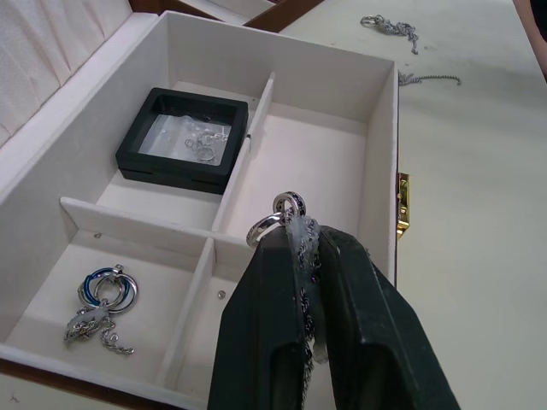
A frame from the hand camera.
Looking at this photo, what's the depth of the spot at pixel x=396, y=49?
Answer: 0.341 m
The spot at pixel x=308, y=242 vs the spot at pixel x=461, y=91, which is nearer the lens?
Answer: The spot at pixel x=308, y=242
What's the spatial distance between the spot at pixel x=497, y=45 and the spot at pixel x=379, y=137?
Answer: 0.273 m
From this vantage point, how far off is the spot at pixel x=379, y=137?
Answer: 0.207 m
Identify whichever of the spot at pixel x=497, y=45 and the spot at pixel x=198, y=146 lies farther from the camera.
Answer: The spot at pixel x=497, y=45
